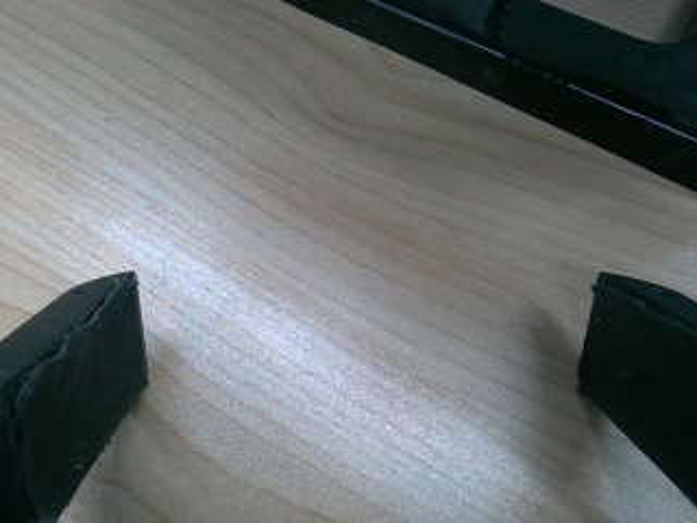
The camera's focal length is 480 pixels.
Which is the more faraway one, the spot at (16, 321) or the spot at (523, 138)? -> The spot at (523, 138)
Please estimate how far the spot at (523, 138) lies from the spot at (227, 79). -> 8.6 cm
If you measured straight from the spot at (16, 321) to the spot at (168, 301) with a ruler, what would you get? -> 3.4 cm
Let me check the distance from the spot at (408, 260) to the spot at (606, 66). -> 7.4 cm
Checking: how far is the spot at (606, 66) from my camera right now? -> 12.5 cm
